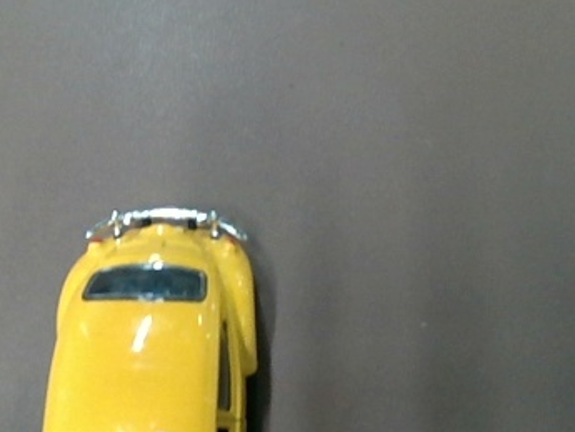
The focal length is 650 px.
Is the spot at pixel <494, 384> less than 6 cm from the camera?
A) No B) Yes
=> A) No
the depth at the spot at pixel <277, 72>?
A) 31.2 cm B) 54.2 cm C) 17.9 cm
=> C) 17.9 cm
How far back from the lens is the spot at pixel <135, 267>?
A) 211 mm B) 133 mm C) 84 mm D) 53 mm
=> B) 133 mm
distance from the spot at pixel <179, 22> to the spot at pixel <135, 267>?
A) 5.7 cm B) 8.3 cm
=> B) 8.3 cm
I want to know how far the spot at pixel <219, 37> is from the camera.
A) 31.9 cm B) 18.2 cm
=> B) 18.2 cm
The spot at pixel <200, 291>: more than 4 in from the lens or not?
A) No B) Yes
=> B) Yes
